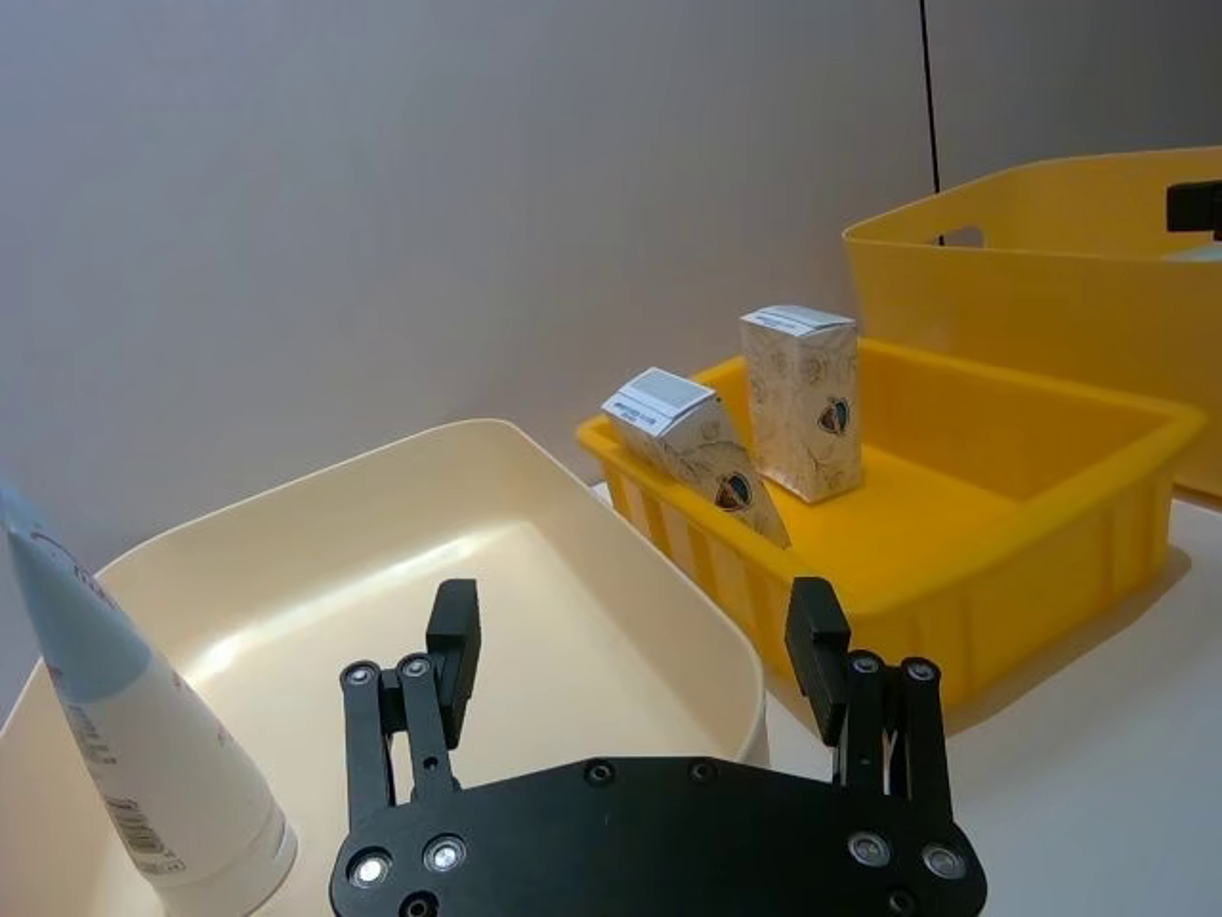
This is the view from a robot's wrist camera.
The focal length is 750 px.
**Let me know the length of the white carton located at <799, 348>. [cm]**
10.6 cm

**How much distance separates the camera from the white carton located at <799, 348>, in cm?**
38.5 cm

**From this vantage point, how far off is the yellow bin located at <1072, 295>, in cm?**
35.4 cm

